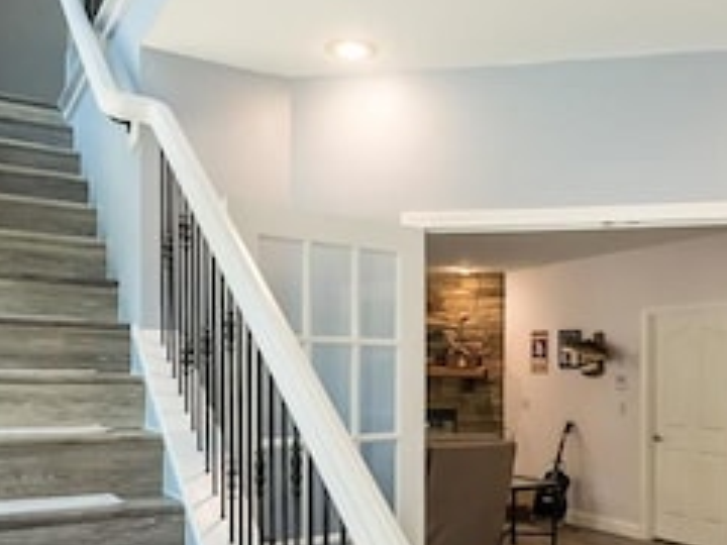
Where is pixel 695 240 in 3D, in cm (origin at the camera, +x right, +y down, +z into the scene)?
(272, -24, 624)

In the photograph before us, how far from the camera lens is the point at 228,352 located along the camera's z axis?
2.23 meters

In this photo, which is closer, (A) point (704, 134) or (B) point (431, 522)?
(A) point (704, 134)

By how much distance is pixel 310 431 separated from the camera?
154cm

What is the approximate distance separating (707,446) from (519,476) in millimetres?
2167

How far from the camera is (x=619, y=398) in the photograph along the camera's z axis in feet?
22.6

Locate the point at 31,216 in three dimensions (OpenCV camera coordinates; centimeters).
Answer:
(-133, -19, 356)

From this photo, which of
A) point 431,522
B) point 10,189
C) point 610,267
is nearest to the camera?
point 10,189

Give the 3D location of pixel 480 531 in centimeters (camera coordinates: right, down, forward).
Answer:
(86, 190, 551)

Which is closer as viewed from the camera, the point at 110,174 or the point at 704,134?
the point at 704,134

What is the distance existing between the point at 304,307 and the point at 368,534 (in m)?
1.48

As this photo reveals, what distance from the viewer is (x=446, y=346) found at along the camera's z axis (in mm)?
8596

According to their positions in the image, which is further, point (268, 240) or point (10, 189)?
point (10, 189)

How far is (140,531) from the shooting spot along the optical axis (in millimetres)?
2179

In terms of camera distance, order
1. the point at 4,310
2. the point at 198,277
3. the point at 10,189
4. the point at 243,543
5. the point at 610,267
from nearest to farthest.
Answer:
the point at 243,543, the point at 198,277, the point at 4,310, the point at 10,189, the point at 610,267

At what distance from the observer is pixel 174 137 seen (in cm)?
251

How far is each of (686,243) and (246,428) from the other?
17.2ft

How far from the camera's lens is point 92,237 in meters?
3.61

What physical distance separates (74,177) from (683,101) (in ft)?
8.87

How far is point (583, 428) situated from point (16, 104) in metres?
5.21

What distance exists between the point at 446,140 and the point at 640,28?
0.80 m

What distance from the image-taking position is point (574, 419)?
24.1 feet

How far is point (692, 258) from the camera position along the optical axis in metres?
6.32
